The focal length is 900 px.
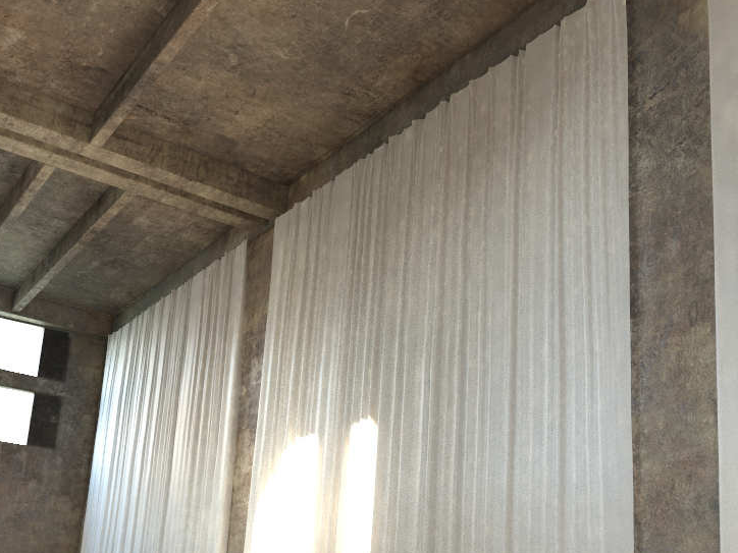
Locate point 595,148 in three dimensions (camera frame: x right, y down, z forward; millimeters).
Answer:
(2425, -1346, 10038)

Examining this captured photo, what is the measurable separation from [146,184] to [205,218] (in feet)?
7.89

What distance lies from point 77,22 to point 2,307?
37.2 feet

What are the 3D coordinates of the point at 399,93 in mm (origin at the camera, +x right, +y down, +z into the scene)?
(434, -2666, 13864)

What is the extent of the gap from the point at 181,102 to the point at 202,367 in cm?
534

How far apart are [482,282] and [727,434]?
3932 mm

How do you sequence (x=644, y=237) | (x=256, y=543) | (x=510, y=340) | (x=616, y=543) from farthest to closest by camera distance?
(x=256, y=543) > (x=510, y=340) > (x=644, y=237) > (x=616, y=543)

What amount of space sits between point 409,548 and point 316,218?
6.20m

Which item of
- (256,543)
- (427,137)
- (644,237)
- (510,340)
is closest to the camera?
(644,237)

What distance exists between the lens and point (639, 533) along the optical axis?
8.21 m

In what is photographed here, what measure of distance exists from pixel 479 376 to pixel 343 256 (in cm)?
415

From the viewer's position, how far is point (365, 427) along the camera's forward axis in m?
12.2

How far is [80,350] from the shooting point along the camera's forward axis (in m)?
23.1

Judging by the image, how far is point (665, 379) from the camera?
8537mm

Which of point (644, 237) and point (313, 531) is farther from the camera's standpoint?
point (313, 531)

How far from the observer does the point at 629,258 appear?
9.38 m

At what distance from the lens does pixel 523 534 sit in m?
9.19

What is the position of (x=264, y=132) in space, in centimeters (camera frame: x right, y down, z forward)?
(-170, -230, 1504)

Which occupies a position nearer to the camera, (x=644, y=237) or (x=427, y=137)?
(x=644, y=237)

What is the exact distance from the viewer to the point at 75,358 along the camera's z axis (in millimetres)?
23007

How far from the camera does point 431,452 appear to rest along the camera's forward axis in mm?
10741

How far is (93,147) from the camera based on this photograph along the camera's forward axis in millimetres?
14655

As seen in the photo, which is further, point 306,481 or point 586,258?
point 306,481
